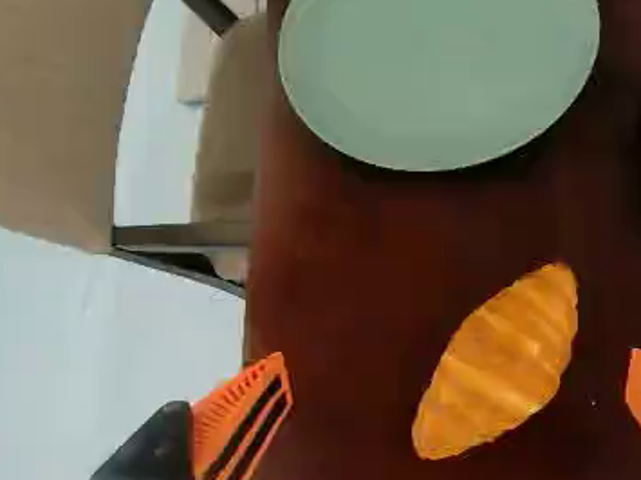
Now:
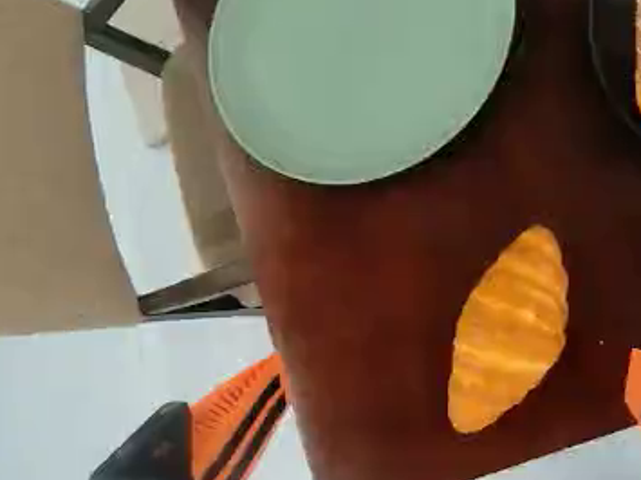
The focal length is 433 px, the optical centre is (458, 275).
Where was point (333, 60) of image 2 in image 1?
[406, 53]
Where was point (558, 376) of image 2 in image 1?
[538, 427]
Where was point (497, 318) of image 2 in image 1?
[499, 340]
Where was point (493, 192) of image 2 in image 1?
[524, 221]
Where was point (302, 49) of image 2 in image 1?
[379, 35]
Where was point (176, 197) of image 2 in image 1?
[188, 156]
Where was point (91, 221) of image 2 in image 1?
[101, 135]
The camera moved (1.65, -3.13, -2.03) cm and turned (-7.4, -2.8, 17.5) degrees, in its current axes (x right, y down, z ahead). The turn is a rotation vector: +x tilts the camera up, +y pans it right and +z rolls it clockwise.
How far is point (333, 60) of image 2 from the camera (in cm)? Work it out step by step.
Match in image 1: (406, 53)
Lens distortion: small
With the camera's turn undone = (406, 53) rotated by (7.4, 2.8, -17.5) degrees = (347, 6)
Shift in y = 6 - 60 = -54 px
Pixels from centre = 6 - 275 = -269 px
Depth = (focal length * move down - pixels from centre * move ahead) / shift = (433 * (-3.13) - (-269) * (-2.03)) / (-54) = (-1355.29 - 546.07) / (-54) = -1901.36 / (-54) = 35.2 cm
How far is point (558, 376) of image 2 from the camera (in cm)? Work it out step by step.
Match in image 1: (538, 427)
Lens distortion: small
With the camera's turn undone = (538, 427) rotated by (7.4, 2.8, -17.5) degrees = (590, 336)
Shift in y = 336 - 376 = -40 px
Pixels from centre = 336 - 275 = 61 px
Depth = (focal length * move down - pixels from centre * move ahead) / shift = (433 * (-3.13) - 61 * (-2.03)) / (-40) = (-1355.29 - (-123.83)) / (-40) = -1231.46 / (-40) = 30.8 cm
